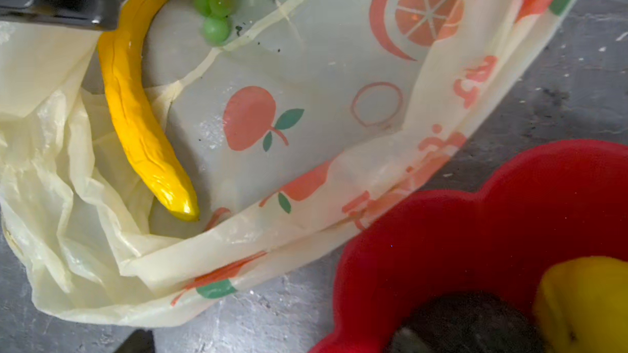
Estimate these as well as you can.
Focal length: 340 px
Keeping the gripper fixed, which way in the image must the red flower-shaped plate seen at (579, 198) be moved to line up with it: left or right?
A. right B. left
B
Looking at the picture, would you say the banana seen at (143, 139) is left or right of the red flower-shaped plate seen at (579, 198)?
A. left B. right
A
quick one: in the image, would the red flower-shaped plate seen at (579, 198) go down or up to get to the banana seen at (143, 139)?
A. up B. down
A
